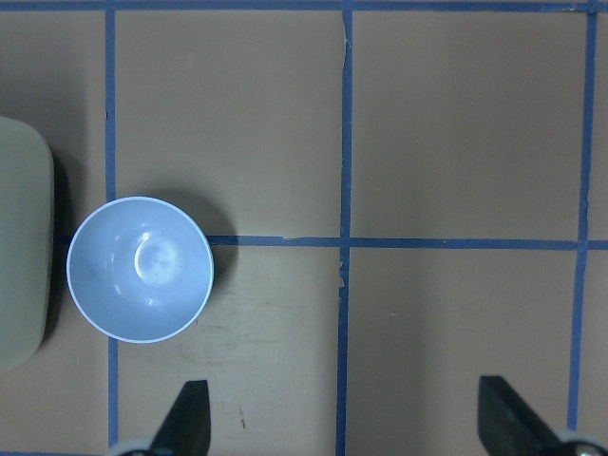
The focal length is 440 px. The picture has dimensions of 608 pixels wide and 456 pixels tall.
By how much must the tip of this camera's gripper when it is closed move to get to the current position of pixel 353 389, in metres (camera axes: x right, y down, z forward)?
(0.037, 0.109, 0.302)

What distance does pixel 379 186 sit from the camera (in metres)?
0.449

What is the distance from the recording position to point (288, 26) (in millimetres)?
441

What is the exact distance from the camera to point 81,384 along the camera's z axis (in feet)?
1.531

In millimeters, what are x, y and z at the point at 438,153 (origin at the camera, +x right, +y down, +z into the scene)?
(133, -77, 446)

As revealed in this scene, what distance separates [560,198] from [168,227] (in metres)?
0.397

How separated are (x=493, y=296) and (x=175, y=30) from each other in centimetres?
42.2

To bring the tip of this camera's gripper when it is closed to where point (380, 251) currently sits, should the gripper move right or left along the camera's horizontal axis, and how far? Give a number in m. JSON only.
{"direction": "right", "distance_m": 0.064}

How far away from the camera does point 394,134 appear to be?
1.461 ft

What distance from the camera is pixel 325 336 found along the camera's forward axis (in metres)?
0.459

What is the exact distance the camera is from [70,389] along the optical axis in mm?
467

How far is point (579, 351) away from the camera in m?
0.456

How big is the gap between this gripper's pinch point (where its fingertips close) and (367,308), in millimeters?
302

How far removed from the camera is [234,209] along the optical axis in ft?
1.488

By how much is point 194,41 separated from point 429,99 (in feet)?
0.800

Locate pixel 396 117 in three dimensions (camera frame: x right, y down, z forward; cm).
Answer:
(9.1, -11.3, 44.4)

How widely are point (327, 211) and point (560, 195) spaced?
0.775 ft

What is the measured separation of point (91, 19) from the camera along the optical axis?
44.3cm

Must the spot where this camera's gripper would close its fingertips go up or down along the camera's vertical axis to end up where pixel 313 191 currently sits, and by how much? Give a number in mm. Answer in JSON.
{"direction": "up", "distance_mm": 97}

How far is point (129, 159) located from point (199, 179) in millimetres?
75

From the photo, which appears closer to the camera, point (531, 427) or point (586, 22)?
point (531, 427)

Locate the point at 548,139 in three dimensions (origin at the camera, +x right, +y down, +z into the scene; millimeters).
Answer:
(243, -91, 443)

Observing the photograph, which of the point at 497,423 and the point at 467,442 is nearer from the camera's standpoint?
the point at 497,423

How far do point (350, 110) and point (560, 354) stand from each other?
333 mm

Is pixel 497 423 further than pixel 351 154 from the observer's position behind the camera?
No
